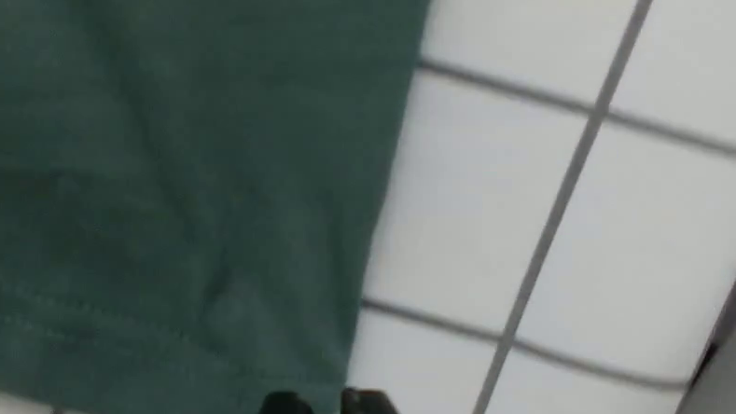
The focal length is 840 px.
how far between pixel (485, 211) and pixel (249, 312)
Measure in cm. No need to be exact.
5 cm.
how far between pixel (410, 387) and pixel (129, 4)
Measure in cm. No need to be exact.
9 cm.
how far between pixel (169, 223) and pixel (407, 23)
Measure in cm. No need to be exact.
6 cm.
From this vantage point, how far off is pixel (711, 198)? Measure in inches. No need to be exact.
6 in.
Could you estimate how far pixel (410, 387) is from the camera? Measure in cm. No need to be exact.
16 cm.
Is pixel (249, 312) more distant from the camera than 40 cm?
No.
